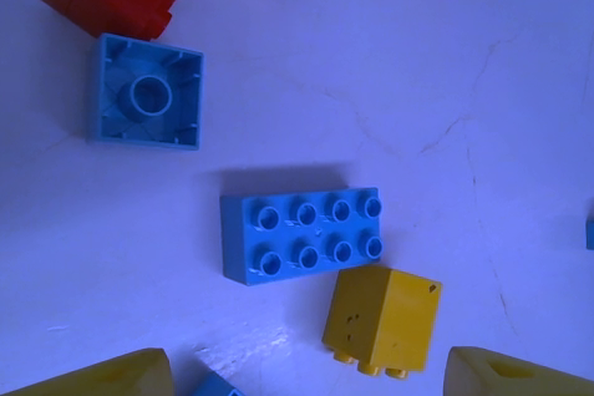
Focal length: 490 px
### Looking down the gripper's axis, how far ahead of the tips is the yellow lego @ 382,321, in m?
0.081 m.

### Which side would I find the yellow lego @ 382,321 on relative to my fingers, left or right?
Right.

